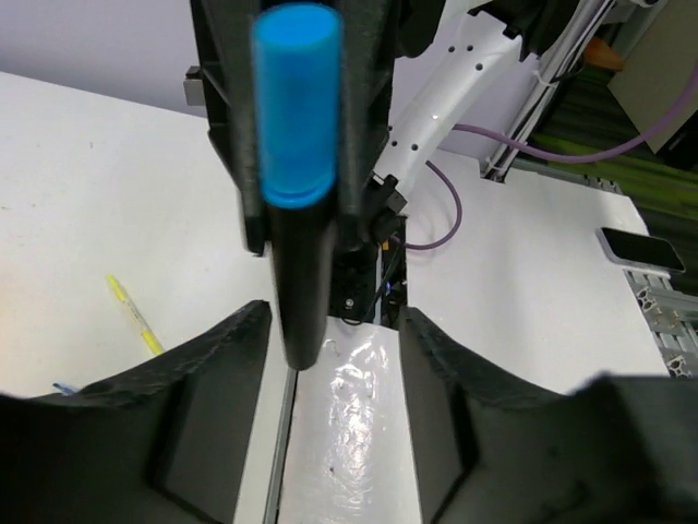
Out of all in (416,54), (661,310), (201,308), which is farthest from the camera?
(661,310)

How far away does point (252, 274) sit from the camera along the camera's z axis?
0.533m

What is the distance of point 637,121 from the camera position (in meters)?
3.143

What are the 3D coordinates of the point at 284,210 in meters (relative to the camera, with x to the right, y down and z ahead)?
(-0.015, -0.013, 0.099)

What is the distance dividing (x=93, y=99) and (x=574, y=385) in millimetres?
816

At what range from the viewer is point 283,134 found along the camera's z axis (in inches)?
3.40

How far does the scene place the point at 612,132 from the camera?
9.842ft

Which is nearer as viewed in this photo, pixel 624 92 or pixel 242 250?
pixel 242 250

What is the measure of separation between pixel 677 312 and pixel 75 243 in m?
0.848

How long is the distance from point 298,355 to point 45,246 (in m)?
0.482

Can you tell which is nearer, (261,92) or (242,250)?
(261,92)

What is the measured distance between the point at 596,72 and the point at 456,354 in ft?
14.040

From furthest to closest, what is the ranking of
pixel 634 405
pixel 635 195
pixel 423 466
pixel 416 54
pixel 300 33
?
pixel 635 195, pixel 416 54, pixel 423 466, pixel 300 33, pixel 634 405

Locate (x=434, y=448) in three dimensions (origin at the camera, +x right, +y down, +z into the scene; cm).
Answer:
(1.8, 3.9, 9.1)

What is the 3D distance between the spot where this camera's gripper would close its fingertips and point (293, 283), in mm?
34

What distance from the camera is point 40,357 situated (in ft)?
1.361

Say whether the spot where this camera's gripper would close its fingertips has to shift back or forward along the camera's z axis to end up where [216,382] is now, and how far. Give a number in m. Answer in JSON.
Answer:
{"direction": "back", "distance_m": 0.053}

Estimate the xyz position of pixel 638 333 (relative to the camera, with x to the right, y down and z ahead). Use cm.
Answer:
(42.5, 9.9, 62.2)

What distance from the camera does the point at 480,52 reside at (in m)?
0.426

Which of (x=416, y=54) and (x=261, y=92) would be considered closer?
(x=261, y=92)

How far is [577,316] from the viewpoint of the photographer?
0.615 metres

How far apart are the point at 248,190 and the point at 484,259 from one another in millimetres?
588

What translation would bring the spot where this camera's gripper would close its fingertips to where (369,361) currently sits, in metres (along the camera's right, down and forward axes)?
(0.029, 0.093, 0.340)

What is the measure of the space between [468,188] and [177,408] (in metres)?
0.726

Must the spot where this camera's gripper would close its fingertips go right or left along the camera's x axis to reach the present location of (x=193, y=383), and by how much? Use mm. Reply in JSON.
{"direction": "left", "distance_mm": 24}

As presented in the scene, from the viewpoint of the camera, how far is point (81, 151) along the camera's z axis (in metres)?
0.595

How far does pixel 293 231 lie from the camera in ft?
0.341
